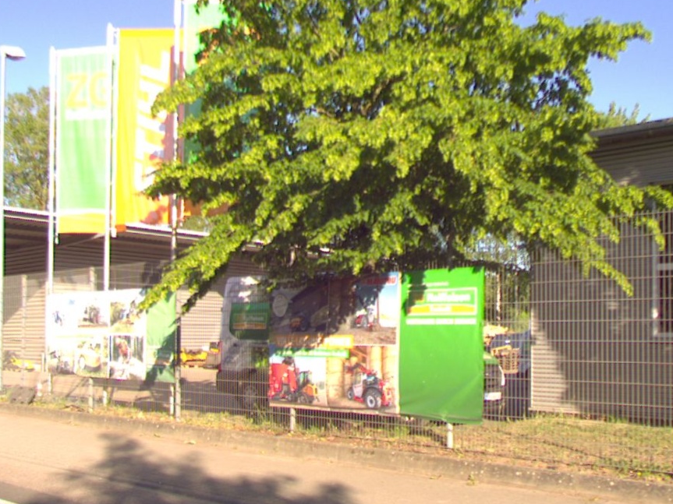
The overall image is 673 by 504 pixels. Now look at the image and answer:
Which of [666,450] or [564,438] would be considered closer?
[666,450]

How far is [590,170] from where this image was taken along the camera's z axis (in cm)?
792

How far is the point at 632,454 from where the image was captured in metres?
8.91

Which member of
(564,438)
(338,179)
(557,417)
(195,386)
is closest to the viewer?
(338,179)

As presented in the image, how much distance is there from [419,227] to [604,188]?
80.1 inches

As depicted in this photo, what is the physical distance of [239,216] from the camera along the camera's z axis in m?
10.7

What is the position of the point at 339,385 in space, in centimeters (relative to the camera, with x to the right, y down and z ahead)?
(5, 165, 977)

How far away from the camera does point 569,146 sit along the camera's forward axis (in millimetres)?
8080

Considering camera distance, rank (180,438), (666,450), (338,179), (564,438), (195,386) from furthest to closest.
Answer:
(195,386), (180,438), (564,438), (666,450), (338,179)

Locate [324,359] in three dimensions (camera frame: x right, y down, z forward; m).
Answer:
(-0.16, 1.35, 9.94)

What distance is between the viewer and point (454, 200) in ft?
28.5

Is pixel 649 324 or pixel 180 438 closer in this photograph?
pixel 180 438

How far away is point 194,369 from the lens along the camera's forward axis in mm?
11704

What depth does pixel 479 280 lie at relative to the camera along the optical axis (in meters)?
8.61

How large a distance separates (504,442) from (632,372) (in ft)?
10.4

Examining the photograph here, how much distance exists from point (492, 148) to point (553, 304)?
18.9ft

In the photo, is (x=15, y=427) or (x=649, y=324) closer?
(x=649, y=324)

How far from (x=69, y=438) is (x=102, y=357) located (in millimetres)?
1637

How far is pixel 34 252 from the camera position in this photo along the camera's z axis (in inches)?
1321

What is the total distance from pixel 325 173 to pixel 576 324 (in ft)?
19.8

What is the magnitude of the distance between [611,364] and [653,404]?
0.84 meters

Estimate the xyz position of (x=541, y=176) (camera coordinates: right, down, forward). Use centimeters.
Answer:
(226, -80, 867)

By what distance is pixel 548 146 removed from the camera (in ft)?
27.2
